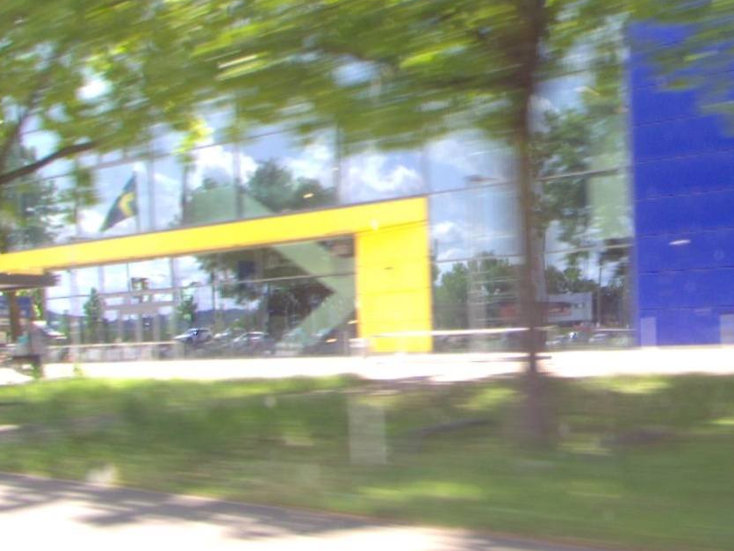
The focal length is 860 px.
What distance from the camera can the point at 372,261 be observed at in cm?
3182

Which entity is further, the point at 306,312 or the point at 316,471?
the point at 306,312

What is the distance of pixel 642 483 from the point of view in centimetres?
683

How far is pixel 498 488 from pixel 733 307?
17806mm

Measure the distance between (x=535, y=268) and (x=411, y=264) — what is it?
70.6 ft

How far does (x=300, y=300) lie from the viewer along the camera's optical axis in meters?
56.7

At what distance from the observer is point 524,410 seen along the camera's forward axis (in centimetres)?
839

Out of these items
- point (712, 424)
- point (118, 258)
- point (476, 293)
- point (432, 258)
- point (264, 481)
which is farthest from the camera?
point (118, 258)

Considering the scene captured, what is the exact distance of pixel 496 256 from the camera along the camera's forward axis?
90.4ft

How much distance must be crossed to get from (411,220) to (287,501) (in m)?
22.9

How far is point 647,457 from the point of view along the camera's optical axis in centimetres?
831

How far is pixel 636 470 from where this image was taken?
7262 mm

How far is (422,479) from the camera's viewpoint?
7.43 meters

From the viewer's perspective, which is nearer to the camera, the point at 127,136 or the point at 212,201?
the point at 127,136

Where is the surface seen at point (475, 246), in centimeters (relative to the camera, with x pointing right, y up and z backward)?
(243, 62, -1909)

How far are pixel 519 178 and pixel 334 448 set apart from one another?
365cm

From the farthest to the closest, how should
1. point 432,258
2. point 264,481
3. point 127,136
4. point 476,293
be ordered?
point 432,258
point 476,293
point 127,136
point 264,481

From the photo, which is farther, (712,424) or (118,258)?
(118,258)

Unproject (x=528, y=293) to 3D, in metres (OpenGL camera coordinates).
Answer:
(1.61, -0.16, -8.46)

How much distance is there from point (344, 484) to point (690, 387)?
223 inches

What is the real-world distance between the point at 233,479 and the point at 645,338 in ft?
60.4

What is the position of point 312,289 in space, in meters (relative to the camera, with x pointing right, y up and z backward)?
(-3.20, -0.87, -55.52)

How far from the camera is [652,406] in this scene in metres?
10.4
